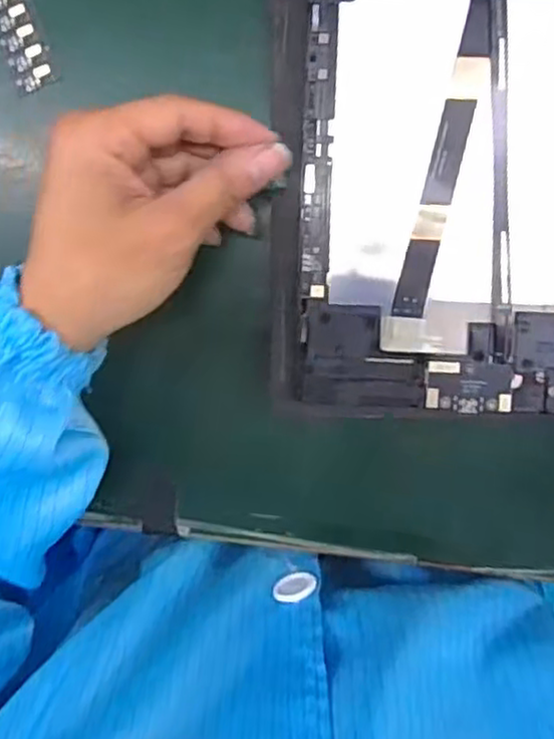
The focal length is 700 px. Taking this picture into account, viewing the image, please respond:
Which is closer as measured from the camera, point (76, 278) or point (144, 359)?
point (76, 278)

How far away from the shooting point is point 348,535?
0.34 metres

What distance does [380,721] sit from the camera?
0.25 meters

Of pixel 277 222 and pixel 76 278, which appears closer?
pixel 76 278

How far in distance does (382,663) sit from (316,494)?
0.281 ft

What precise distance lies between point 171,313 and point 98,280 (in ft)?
0.24

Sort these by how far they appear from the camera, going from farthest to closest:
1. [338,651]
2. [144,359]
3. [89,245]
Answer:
[144,359], [338,651], [89,245]

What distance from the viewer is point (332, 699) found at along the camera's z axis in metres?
0.26

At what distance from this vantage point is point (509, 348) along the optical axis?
0.998 feet

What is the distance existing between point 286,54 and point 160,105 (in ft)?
0.25

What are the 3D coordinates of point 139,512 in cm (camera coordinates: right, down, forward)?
(-6.7, 6.7, 34.9)

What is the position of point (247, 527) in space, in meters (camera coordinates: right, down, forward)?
(-0.014, 0.073, 0.345)

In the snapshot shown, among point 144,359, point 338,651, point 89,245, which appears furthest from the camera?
point 144,359

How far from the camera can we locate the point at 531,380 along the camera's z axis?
307 mm

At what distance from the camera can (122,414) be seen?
338mm

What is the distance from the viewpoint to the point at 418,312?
0.31 m

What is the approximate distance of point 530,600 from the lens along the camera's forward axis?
0.34 meters

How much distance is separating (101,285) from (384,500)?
0.566ft

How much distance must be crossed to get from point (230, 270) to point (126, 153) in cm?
8.1

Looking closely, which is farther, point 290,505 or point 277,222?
point 290,505

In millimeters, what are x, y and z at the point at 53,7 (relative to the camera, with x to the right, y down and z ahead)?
(-105, -170, 311)

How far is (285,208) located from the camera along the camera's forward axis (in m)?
0.31

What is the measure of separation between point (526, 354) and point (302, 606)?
0.15 m
